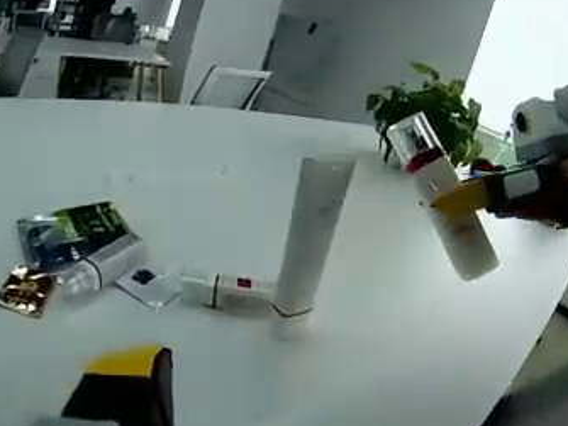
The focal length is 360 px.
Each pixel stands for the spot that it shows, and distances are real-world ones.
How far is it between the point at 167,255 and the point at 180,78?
2.684m

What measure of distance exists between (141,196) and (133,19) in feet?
11.426

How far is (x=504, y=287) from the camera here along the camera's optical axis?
52.2 cm

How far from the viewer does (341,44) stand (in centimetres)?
312.0

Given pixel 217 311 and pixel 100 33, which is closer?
pixel 217 311

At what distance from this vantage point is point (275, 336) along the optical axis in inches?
13.90

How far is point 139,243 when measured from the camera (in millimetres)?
398

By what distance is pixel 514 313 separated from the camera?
1.490ft

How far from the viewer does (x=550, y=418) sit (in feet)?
0.736

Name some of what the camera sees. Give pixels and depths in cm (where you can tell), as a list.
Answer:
- red band (423,160)
- tall white tube (307,240): 30.4 cm
- potted plant (424,109)
- green packet (80,231): 41.5 cm
- gold packet (21,289)

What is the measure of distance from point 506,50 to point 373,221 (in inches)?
88.28

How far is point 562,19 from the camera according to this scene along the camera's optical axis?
1620 millimetres

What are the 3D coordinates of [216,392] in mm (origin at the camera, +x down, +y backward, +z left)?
(151, -276, 66)

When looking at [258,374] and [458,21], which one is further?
[458,21]

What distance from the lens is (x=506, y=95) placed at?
2055 mm

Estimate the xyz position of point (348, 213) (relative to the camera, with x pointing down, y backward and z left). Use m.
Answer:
(0.000, -0.681, -0.124)

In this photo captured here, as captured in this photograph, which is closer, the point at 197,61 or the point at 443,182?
the point at 443,182

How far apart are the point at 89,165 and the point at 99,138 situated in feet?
0.513
